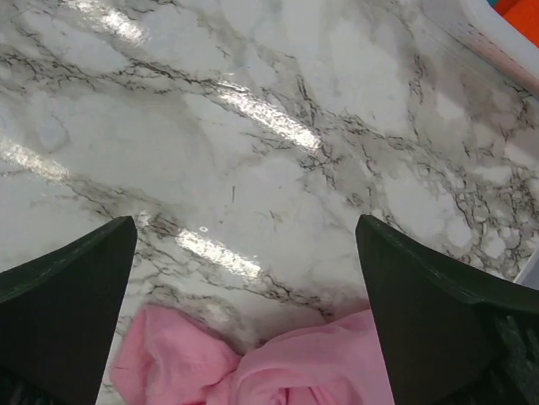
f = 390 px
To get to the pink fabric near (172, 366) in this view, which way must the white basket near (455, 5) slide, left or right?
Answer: left
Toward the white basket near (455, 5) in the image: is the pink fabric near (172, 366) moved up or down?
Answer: up
